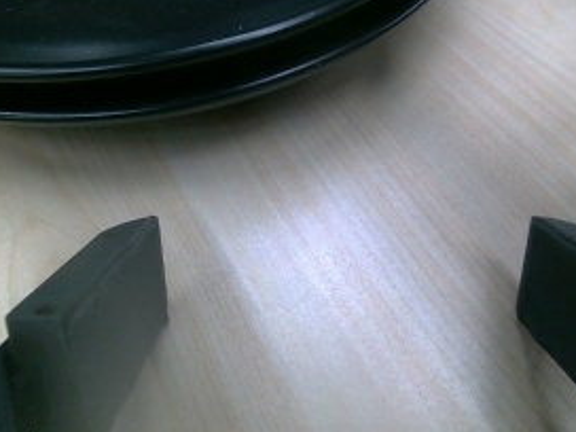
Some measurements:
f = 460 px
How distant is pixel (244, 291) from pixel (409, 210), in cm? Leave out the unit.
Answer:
4.5
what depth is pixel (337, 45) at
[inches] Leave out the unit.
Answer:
4.1
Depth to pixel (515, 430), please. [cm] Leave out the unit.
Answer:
8.9
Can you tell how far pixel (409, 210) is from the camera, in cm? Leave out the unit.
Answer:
11.4
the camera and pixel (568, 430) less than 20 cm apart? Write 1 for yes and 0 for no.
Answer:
1
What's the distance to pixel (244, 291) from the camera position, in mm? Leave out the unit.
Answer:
105
